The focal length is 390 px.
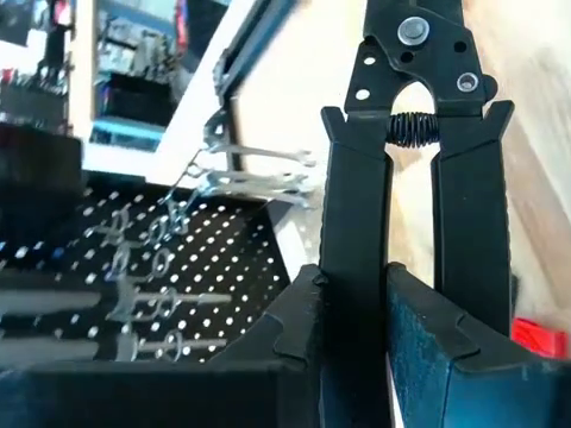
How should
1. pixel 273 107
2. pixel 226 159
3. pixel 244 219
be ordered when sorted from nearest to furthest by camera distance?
pixel 244 219 < pixel 273 107 < pixel 226 159

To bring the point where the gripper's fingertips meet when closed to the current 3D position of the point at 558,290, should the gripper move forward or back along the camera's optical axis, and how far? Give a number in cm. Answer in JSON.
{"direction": "forward", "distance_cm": 13.4}

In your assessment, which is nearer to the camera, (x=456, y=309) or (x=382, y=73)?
(x=456, y=309)

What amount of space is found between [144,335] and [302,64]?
0.388m

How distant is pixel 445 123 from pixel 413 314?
0.054m

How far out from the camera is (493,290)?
86mm

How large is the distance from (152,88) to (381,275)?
3607mm

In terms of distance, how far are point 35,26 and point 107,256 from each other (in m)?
4.194

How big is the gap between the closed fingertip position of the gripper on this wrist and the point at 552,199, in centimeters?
21.9

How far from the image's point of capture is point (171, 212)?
1.438 feet

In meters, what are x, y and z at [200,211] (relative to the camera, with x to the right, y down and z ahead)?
(-0.099, -0.004, 0.468)

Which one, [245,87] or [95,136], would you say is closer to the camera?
[245,87]

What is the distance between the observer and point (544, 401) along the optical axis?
4.0 cm

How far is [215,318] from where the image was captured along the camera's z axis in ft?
1.285

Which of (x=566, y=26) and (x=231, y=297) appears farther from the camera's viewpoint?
(x=231, y=297)

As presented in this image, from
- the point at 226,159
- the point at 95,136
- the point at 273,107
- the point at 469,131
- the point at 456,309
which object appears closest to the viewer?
the point at 456,309

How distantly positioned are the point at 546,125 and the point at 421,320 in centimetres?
25.7

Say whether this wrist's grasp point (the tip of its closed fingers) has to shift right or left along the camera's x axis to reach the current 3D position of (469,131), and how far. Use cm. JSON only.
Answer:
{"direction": "right", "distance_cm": 2.8}

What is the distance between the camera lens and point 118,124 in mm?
2686

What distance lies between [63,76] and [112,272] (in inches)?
149.92

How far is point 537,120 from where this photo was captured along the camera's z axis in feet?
0.858

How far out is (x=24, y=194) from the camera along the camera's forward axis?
0.298m

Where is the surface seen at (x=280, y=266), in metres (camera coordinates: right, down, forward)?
(-0.005, 0.066, 0.485)

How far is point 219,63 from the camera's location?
27.61 inches

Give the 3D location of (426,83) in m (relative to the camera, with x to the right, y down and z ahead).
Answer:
(0.041, -0.038, 0.107)

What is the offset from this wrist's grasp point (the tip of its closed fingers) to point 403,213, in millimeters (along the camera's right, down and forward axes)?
(93, -21, 252)

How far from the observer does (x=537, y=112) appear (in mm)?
262
